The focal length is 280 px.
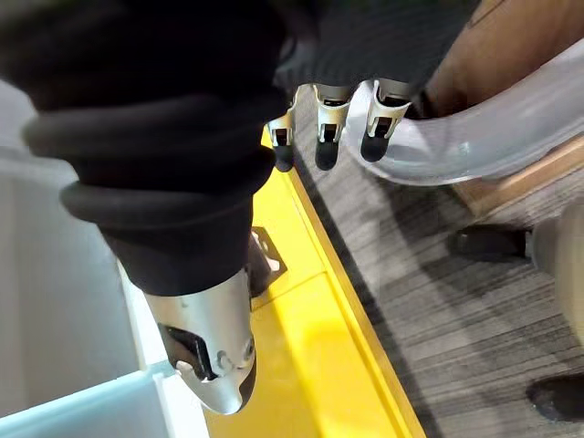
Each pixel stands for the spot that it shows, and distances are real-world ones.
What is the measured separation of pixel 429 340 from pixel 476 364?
8.6 cm

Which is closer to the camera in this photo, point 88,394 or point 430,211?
point 430,211

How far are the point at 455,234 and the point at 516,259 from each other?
0.10 meters

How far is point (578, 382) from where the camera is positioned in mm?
440

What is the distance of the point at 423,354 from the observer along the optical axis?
0.58 m

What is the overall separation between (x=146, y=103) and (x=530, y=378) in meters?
0.69

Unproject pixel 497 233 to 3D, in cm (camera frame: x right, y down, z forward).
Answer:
(38.7, 0.6, 50.7)

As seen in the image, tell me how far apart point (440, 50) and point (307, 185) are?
2.287 ft

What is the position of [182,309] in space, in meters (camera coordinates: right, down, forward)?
(-0.022, 0.017, 0.060)

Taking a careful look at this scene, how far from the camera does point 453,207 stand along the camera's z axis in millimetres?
564

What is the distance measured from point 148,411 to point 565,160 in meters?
1.20

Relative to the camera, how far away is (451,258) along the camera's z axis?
0.56 metres

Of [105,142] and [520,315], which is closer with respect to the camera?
[105,142]

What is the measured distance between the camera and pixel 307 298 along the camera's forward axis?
0.49m

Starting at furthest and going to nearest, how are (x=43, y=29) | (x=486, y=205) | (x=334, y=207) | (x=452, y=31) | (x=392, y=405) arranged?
1. (x=334, y=207)
2. (x=486, y=205)
3. (x=392, y=405)
4. (x=452, y=31)
5. (x=43, y=29)

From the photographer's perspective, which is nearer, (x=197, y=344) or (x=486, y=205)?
(x=197, y=344)

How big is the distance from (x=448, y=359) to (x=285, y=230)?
416 millimetres

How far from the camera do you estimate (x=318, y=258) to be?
49.1cm

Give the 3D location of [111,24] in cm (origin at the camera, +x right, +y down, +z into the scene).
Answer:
(-2.2, -2.6, 3.5)

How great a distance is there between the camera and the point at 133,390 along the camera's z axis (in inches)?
34.91

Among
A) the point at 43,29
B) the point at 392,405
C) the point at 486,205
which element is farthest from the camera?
the point at 486,205

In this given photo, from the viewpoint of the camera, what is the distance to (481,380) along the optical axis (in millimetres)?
523

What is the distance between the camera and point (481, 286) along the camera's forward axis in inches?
20.65
